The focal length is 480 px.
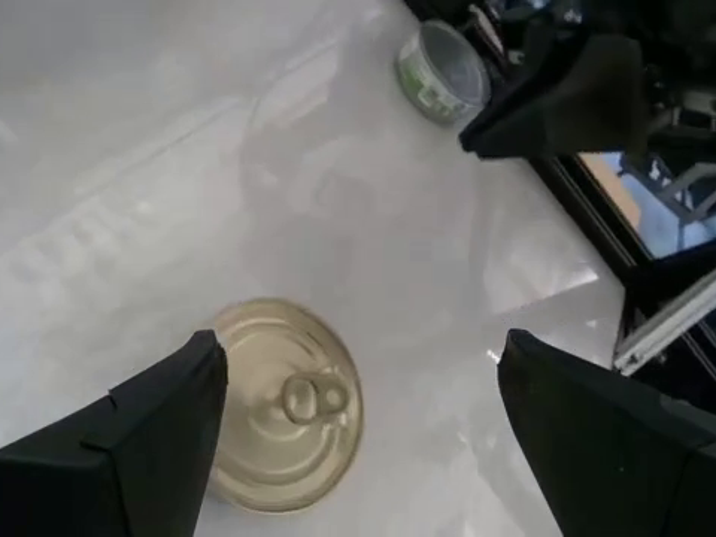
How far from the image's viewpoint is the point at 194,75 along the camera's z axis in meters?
0.284

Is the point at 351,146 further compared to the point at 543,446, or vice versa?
the point at 351,146

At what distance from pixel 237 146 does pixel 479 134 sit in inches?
5.44

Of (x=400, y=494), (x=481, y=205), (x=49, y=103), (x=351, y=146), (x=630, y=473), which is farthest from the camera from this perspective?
(x=481, y=205)

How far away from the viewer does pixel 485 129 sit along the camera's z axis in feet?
0.859

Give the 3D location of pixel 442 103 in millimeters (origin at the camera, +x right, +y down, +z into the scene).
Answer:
(70, -139, 414)

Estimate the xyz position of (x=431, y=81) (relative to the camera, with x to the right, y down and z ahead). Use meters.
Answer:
(0.060, -0.154, 0.403)

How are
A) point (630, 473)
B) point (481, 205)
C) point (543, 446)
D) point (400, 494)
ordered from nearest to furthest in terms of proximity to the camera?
point (630, 473) → point (543, 446) → point (400, 494) → point (481, 205)

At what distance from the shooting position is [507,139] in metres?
0.259

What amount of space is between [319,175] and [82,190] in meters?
0.149

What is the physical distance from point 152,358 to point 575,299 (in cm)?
39.5

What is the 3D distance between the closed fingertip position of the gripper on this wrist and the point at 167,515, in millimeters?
52

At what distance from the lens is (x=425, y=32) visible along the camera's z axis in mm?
420

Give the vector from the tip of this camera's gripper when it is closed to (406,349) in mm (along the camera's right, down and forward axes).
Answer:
(29, 31, 200)

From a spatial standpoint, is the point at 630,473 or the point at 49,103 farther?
the point at 49,103

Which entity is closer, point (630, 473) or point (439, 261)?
point (630, 473)

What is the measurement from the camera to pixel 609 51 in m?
0.237

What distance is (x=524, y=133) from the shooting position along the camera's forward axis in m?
0.257

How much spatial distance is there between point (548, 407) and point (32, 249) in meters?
0.205

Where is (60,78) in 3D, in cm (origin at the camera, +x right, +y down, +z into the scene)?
(-14.9, -9.6, 23.0)

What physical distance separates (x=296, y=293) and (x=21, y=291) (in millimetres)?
134

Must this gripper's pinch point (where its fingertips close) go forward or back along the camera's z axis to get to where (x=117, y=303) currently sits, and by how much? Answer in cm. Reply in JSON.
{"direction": "forward", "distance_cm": 9.8}

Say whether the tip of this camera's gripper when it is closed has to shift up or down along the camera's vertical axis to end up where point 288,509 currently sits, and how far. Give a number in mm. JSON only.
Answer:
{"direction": "down", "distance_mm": 72}

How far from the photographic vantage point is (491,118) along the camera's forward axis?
10.44 inches

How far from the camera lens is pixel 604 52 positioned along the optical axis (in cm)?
23.8

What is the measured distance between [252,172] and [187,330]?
108 millimetres

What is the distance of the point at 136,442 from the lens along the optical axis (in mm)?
62
